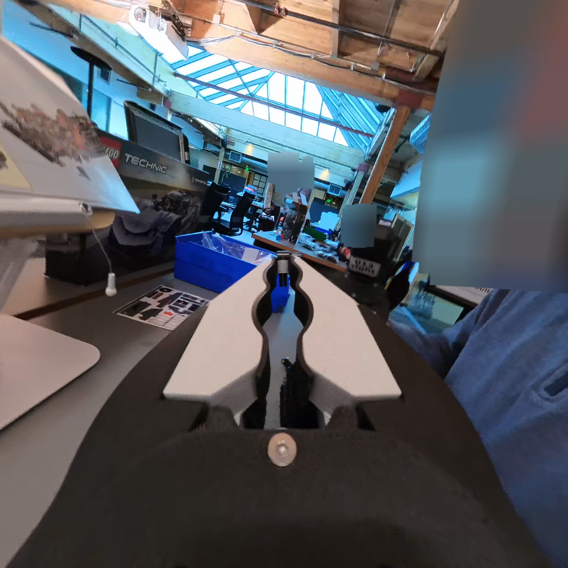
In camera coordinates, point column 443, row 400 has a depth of 6.2cm.
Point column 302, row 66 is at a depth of 361.6cm.
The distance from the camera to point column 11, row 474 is 17.7cm.
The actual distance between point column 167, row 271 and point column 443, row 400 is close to 64.5cm.
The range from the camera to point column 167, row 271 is 60.8cm.
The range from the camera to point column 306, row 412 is 26.7cm.
